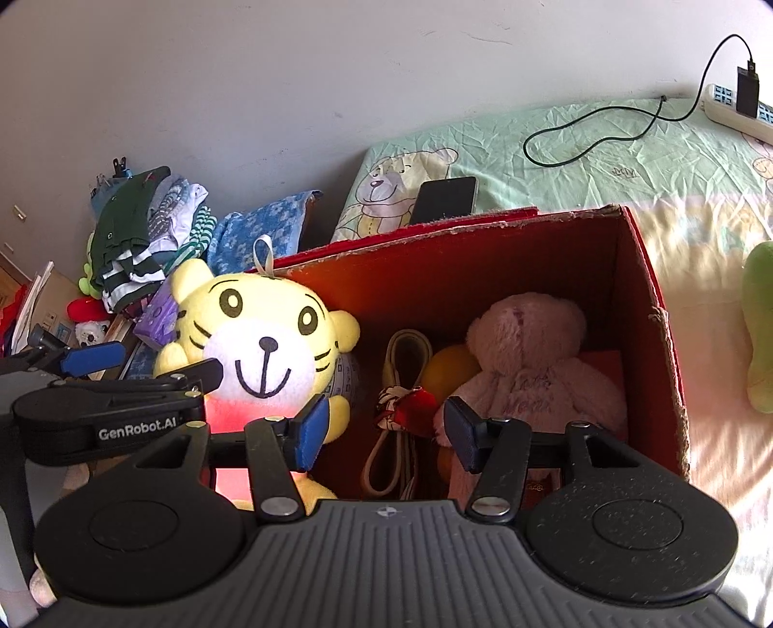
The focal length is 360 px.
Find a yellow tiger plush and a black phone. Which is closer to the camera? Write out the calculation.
Yellow tiger plush: pixel (261, 348), depth ≈ 20.9 cm
Black phone: pixel (445, 198), depth ≈ 40.3 cm
Comparison: 20.9 < 40.3
Closer: yellow tiger plush
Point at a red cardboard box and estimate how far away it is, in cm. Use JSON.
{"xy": [648, 309], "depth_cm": 13.2}
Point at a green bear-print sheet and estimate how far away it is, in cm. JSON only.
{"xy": [604, 160], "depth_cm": 35.4}
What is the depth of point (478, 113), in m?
0.505
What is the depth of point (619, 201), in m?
0.315
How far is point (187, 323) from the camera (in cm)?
19.7
